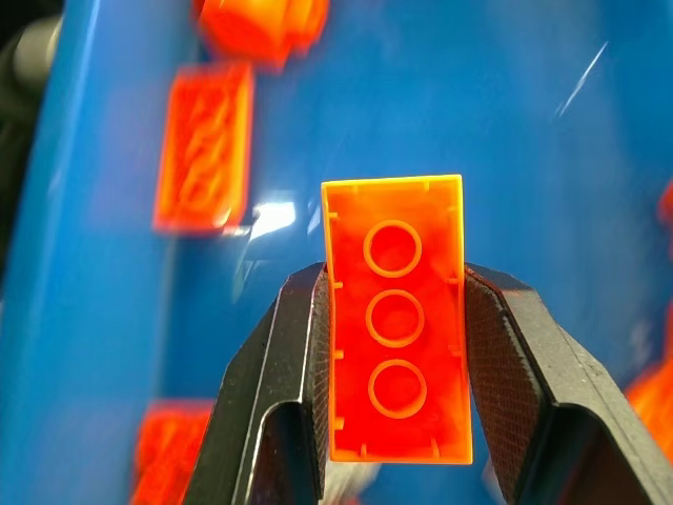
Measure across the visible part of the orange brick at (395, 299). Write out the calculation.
Real size ~ 6.4 cm
Endpoints: (392, 179), (401, 461)
Size in pixels = sqrt((401 - 392)**2 + (461 - 179)**2) = 282 px
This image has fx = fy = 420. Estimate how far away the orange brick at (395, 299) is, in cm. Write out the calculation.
Distance from the camera = focal length * real size / size in pixels = 420 * 6.4 / 282 = 9.5 cm
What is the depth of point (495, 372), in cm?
7.3
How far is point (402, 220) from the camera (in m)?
0.095
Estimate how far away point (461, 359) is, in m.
0.091
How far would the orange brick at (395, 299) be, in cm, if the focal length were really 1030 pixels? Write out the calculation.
Distance from the camera = focal length * real size / size in pixels = 1030 * 6.4 / 282 = 23.4 cm
